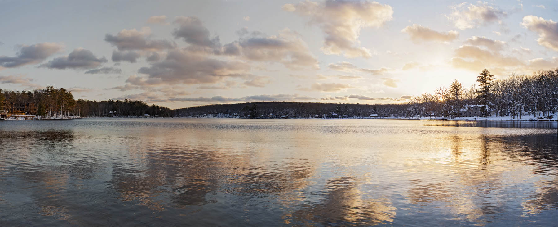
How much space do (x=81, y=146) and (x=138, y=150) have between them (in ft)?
23.0

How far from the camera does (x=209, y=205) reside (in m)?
10.3

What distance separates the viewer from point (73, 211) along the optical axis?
971cm

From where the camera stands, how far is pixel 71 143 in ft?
102

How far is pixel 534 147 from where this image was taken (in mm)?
26828

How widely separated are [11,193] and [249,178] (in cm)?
893

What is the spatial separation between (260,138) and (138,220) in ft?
95.9

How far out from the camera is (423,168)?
56.4 feet

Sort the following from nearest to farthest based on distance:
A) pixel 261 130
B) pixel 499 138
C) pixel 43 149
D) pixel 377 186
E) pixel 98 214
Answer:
pixel 98 214 < pixel 377 186 < pixel 43 149 < pixel 499 138 < pixel 261 130

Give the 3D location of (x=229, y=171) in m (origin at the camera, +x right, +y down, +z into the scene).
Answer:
(-2.50, 2.95, 16.16)

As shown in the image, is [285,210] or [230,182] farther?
[230,182]

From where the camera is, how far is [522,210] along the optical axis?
382 inches

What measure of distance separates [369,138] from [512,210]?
29.2 m

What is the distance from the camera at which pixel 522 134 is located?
43.1 meters

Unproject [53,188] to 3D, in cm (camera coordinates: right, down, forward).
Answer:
(-883, 293, 1252)

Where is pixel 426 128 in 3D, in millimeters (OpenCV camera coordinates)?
(31006, 3071, 67312)

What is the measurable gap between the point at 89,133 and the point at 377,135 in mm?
40303

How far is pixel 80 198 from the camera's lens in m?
11.2

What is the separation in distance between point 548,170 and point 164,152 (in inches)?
928

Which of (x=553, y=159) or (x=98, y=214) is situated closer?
(x=98, y=214)

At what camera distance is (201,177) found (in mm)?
14664

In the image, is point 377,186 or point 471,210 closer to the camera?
point 471,210

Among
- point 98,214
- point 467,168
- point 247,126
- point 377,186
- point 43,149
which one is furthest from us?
point 247,126
